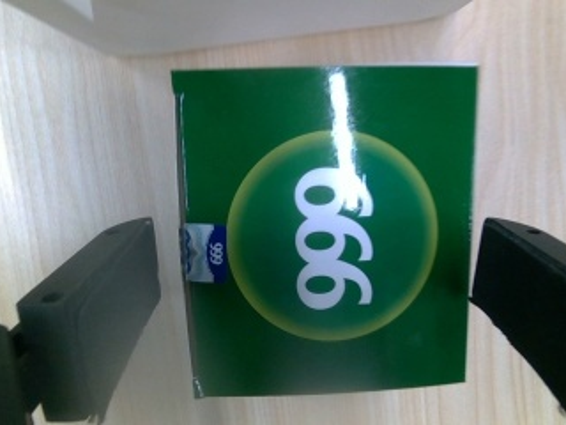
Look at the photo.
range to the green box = 9.7 cm
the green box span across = 7.5 cm
